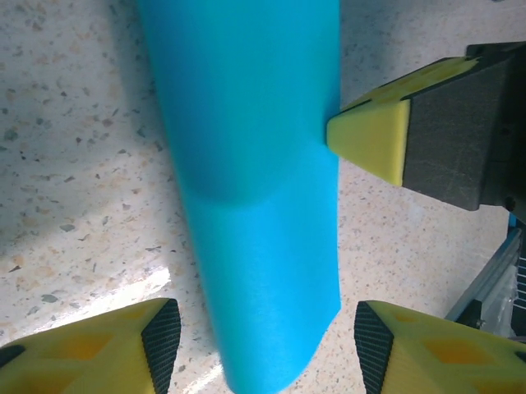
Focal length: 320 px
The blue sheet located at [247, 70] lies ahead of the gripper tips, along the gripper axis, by 5.4cm.
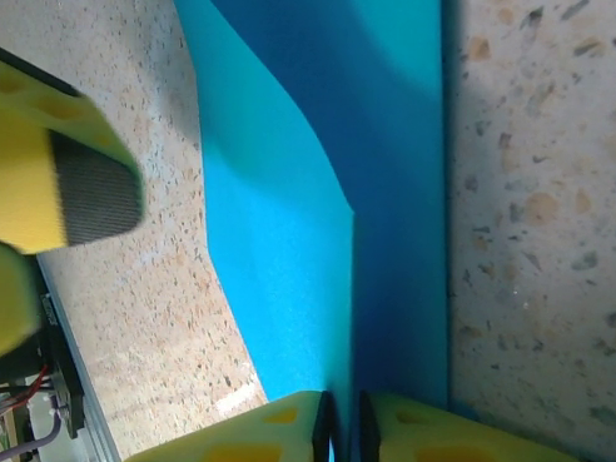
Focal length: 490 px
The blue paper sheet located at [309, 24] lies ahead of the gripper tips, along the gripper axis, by 3.7cm.
